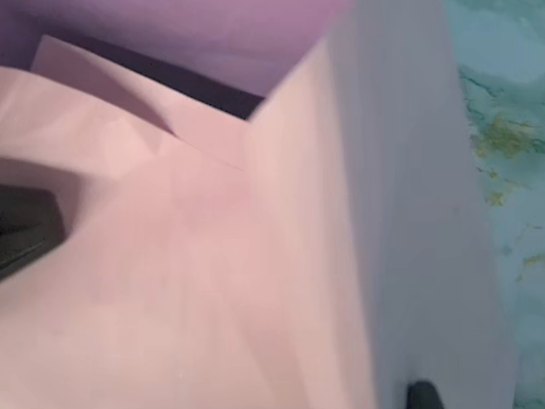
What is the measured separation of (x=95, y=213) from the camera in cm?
14.7

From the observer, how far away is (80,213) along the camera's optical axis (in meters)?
0.148

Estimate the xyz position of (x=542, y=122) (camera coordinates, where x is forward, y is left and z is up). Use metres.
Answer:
(0.232, -0.122, 0.034)

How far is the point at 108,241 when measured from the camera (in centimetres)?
14.6

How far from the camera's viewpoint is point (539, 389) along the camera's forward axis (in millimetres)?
205

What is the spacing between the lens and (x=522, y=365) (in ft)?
0.687

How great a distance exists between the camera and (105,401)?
0.144 metres

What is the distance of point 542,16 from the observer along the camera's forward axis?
0.247 m

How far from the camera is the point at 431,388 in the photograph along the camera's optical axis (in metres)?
0.083

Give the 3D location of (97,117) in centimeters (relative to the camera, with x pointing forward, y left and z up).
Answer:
(14.4, 4.1, 2.1)

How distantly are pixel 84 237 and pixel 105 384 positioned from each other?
3.2cm

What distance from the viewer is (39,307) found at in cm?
15.0

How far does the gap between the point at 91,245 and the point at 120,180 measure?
1.6 centimetres

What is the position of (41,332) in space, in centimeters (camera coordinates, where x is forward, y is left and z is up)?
(15.0, 5.2, -2.6)
